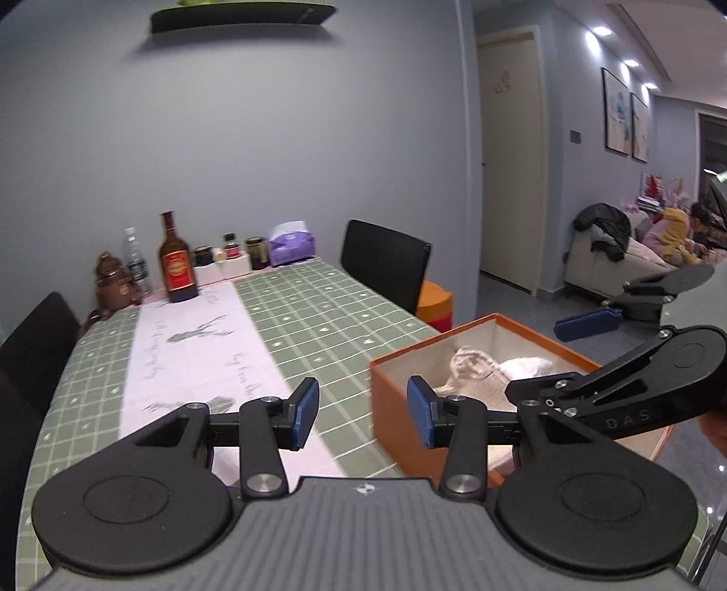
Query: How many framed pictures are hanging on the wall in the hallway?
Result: There are two framed pictures on the wall.
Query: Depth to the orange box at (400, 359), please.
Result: 39.3cm
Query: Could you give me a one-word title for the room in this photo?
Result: Home
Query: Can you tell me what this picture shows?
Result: Black robot grippers reach over a dining table with a checked green cloth, a white runner, some bottles and an open box, with a living area in the background.
